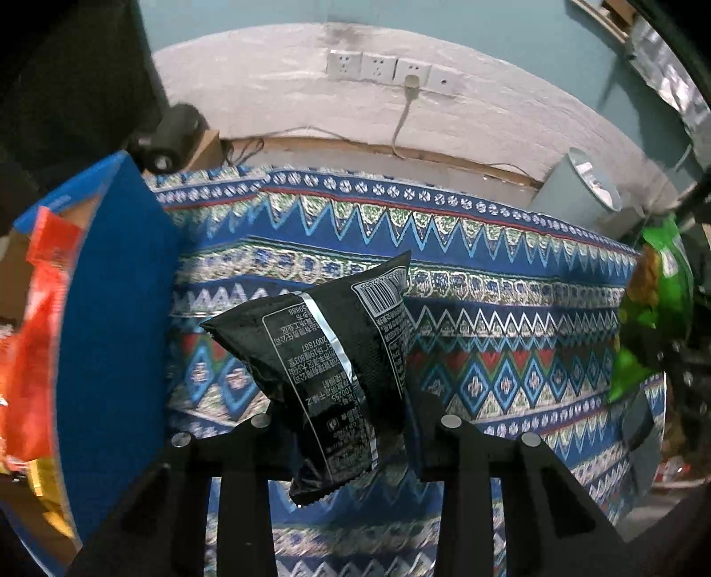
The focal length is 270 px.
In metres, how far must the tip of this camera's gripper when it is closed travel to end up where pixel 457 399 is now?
0.113

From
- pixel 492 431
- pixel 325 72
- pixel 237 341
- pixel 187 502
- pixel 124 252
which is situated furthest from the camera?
pixel 325 72

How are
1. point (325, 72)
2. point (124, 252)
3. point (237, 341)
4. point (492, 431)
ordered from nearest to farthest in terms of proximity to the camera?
1. point (237, 341)
2. point (124, 252)
3. point (492, 431)
4. point (325, 72)

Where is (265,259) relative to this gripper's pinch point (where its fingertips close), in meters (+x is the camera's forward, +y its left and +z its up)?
(0.062, 0.065, 0.063)

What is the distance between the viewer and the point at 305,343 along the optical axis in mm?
82

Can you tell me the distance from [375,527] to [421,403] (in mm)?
144

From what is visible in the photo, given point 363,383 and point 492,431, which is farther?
point 492,431

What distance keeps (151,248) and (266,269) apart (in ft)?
0.312

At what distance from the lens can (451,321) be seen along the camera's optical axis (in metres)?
0.213

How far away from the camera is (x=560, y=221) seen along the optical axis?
9.63 inches

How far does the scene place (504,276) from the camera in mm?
230

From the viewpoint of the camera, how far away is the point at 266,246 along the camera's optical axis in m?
0.196

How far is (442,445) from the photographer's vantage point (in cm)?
6.8

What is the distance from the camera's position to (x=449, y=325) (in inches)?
8.35

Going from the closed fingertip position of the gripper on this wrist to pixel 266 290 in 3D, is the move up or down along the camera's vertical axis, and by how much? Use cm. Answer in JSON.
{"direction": "up", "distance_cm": 4.1}

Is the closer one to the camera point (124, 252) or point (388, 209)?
point (124, 252)

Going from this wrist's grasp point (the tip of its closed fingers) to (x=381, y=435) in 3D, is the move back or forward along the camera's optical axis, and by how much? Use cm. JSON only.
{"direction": "back", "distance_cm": 3.7}

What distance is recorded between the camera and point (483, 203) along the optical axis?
0.235 meters

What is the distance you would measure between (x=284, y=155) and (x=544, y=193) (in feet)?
2.693

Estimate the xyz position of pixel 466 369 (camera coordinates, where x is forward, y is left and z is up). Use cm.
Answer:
(20.3, -9.1, -5.7)

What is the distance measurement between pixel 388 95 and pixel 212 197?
616mm

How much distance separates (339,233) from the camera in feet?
0.712

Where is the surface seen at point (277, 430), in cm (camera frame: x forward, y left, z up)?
(7.5, 2.3, -4.0)

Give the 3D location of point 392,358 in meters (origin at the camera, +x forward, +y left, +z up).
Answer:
(0.096, -0.014, -0.021)

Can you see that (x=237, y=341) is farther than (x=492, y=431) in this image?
No

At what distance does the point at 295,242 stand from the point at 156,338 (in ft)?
0.437

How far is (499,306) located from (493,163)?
783 mm
